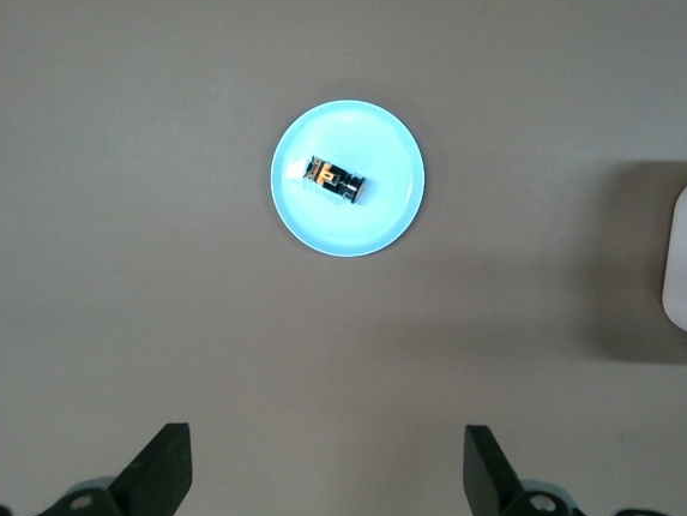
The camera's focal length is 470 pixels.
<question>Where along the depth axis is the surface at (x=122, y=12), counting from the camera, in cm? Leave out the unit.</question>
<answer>57.3</answer>
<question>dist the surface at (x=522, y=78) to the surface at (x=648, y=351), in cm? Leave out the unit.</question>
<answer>38.5</answer>
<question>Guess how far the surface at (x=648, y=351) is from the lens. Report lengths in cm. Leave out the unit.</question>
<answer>58.8</answer>
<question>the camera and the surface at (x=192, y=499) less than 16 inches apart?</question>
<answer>No</answer>
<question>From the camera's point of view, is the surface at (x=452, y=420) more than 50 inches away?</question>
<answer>No</answer>
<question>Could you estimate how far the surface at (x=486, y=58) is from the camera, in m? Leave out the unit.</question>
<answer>0.560</answer>
